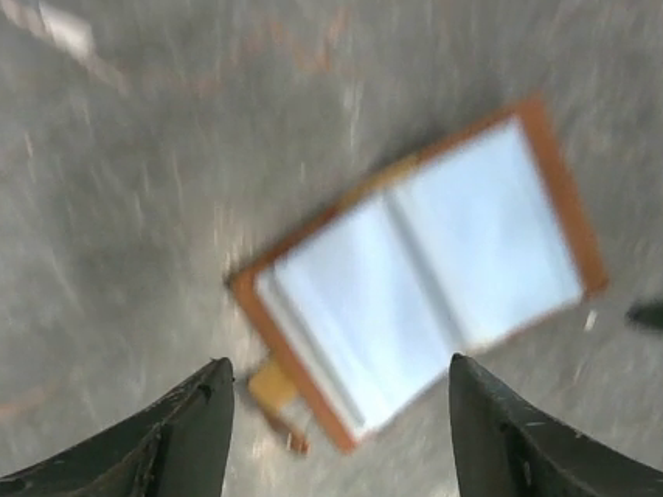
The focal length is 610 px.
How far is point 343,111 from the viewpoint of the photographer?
267 millimetres

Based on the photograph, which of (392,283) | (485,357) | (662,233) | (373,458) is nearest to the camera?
(392,283)

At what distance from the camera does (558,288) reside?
0.285 metres

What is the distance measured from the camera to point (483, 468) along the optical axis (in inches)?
4.27

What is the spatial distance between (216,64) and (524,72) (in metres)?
0.155

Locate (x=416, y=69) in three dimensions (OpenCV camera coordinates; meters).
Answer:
(0.039, -0.080, 0.280)

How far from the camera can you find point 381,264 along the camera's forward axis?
0.268m

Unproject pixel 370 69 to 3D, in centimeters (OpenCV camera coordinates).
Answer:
(1.7, -7.7, 27.0)

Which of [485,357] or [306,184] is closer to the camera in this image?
[306,184]

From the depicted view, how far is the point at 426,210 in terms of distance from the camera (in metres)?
0.269

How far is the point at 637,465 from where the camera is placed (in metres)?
0.082

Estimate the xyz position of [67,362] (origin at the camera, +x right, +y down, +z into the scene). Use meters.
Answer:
(-0.100, 0.043, 0.229)

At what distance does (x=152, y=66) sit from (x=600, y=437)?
0.326 meters

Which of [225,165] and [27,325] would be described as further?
[225,165]

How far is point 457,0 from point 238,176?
132 millimetres

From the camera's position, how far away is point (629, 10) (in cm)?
33.3

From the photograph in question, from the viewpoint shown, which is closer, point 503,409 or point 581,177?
point 503,409

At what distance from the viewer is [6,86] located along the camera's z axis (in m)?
0.212

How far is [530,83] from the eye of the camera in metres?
0.309

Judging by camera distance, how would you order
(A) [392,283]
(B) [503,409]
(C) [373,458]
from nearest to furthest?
(B) [503,409] < (A) [392,283] < (C) [373,458]

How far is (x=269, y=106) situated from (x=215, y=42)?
0.031m

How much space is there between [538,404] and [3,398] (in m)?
0.267

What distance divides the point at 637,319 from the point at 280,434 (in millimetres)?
162
